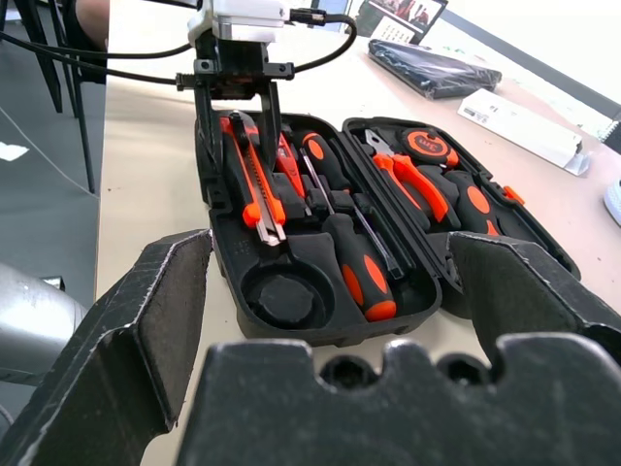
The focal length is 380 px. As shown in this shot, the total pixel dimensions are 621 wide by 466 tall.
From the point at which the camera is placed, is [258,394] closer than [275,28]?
Yes

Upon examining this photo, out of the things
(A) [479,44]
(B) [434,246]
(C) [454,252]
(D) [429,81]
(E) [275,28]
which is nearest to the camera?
(C) [454,252]

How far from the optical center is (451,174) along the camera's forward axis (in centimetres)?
38.1

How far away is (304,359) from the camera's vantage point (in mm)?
51

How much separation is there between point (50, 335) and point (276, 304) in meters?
0.270

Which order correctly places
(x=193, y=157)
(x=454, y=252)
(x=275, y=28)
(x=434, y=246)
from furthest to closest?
1. (x=193, y=157)
2. (x=434, y=246)
3. (x=275, y=28)
4. (x=454, y=252)

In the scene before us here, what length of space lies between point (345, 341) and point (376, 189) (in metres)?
0.143

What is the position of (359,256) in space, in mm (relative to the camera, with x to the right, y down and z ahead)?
(37, 17, 269)

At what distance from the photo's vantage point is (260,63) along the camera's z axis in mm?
271

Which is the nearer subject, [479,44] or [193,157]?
[193,157]

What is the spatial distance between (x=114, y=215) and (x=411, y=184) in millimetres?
255

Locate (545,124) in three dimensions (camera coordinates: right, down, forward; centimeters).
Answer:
(38.2, -17.2, 60.6)

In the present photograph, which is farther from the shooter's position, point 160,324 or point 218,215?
point 218,215

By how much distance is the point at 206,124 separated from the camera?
284 mm

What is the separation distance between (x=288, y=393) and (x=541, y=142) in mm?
624

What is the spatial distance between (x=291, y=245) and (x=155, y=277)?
0.648 ft

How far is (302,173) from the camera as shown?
34.1cm

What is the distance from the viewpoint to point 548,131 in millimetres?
592

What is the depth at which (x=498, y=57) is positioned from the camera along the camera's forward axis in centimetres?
88.8

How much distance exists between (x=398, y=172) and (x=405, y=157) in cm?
1.9

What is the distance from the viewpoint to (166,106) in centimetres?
39.2

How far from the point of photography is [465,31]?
93.6cm

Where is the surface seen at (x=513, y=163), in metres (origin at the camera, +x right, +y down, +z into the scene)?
(0.278, -0.092, 0.510)
